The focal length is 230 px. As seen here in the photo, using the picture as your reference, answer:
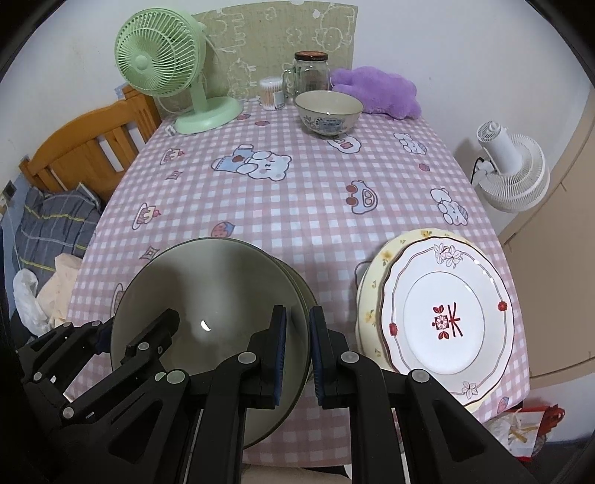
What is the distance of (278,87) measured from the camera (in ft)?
1.327

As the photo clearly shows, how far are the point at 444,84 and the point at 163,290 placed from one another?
0.772m

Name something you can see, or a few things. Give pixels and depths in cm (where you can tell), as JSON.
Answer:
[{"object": "white fan", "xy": [510, 168]}, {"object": "cotton swab box", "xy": [272, 93], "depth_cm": 41.5}, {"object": "purple plush", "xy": [376, 91], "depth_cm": 40.2}, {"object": "yellow plate", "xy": [372, 276], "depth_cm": 20.7}, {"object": "white flowered plate", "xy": [446, 313], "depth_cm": 19.9}, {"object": "patterned bowl", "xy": [329, 112]}]

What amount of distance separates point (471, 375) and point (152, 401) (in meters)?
0.253

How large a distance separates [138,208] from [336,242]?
31.8 centimetres

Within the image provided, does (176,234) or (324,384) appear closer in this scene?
(324,384)

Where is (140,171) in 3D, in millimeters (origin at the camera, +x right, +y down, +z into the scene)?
(-311, -169, 361)

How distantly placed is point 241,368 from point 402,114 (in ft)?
1.914

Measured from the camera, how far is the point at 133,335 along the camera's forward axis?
12.0 cm

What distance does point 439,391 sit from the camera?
0.055 metres

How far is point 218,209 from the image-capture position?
0.990ft

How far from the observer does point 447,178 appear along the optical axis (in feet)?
1.125

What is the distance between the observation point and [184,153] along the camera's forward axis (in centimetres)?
37.8

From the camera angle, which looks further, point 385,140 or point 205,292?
point 385,140

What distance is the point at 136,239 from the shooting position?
0.918ft

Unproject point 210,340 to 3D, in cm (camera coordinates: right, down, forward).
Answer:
(-6.6, 6.6, 15.9)

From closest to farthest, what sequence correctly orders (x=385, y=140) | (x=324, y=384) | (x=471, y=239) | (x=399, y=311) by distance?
(x=324, y=384) < (x=399, y=311) < (x=471, y=239) < (x=385, y=140)

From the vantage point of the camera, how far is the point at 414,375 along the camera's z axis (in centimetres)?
6.4
